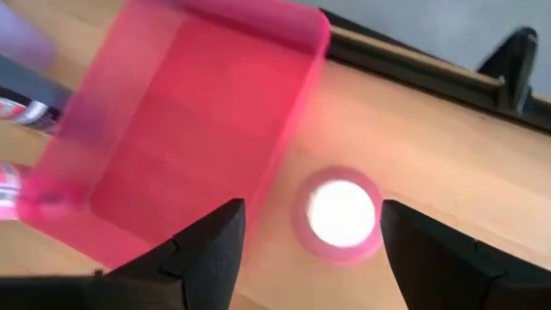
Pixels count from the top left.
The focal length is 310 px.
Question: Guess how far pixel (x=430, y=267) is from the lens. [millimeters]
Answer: 74 mm

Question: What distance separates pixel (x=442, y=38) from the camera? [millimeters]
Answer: 1170 mm

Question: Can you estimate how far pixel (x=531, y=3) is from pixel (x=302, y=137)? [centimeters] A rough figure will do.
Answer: 137 cm

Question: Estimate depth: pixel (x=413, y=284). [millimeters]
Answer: 82 mm

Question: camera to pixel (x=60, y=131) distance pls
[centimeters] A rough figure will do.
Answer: 27 cm

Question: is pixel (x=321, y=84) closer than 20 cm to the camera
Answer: No

